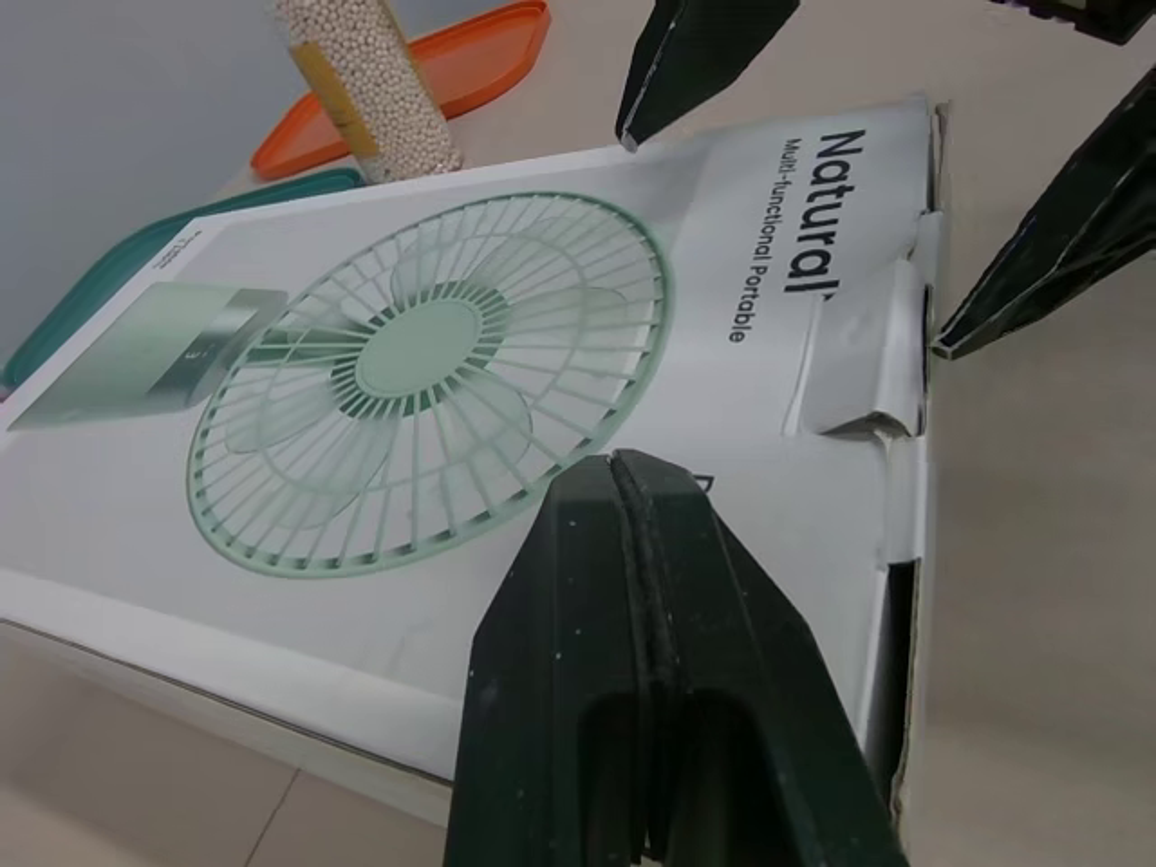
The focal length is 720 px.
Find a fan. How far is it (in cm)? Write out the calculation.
Position in the image: (475, 351)
Edge pixels: (196, 519), (662, 256)
Span in pixels = √((662 − 196)² + (519 − 256)²) = 535 px
Real span ≈ 10.7 cm
Depth = focal length × real span ÷ span in pixels = 720 × 10.7 ÷ 535 = 14.4 cm
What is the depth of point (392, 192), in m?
0.21
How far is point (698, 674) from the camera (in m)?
0.06
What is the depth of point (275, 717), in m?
0.10
